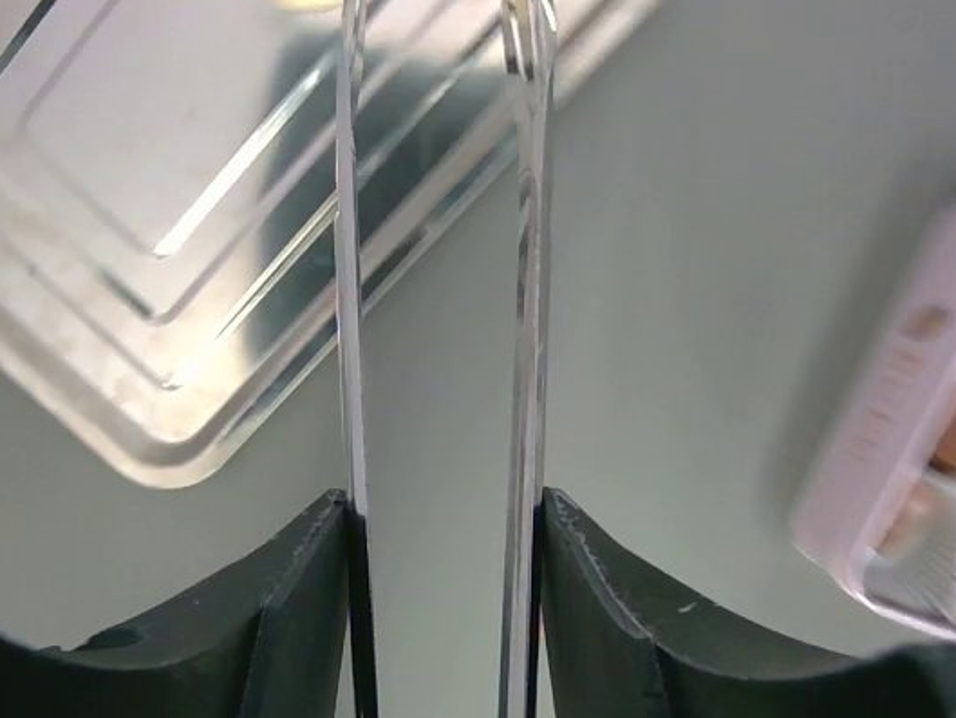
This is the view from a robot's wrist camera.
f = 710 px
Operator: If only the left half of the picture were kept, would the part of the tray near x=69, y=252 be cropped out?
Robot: No
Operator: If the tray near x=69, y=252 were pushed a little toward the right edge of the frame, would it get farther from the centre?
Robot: No
